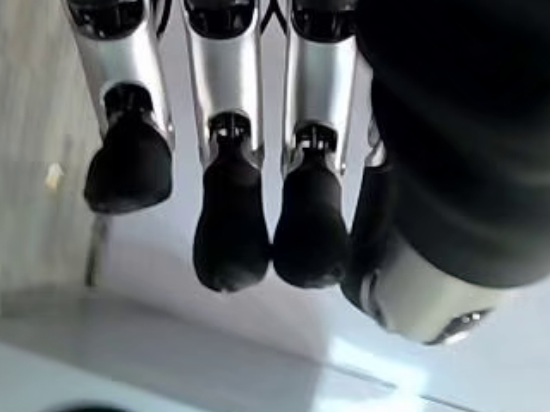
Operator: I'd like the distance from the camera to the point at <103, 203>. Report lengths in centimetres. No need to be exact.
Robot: The camera is 14cm from the point at <103, 203>.
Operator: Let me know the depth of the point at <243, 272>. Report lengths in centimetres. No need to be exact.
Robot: Around 13cm.
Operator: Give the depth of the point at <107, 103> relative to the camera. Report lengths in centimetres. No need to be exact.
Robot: Estimated at 14cm.
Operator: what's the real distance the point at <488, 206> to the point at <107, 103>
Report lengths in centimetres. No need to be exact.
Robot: The distance is about 10cm.
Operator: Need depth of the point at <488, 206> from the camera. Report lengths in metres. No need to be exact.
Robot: About 0.07m.
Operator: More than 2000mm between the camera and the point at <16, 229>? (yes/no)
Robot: No
